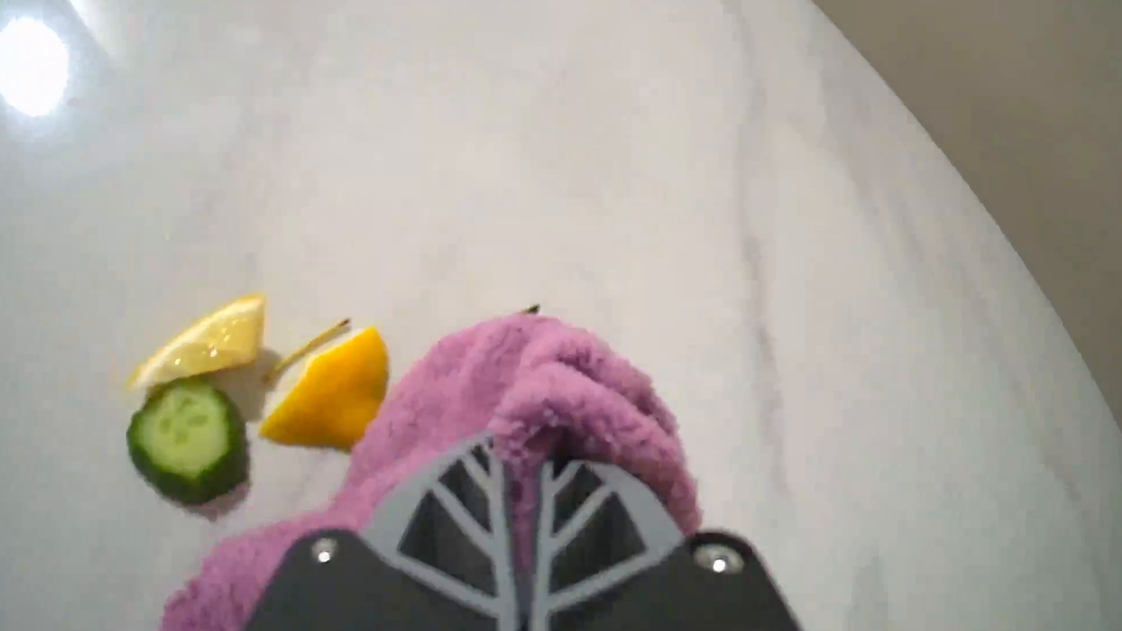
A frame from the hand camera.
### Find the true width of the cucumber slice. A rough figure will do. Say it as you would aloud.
twenty-seven millimetres

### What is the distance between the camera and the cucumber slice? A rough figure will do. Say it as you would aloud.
one hundred twenty-one millimetres

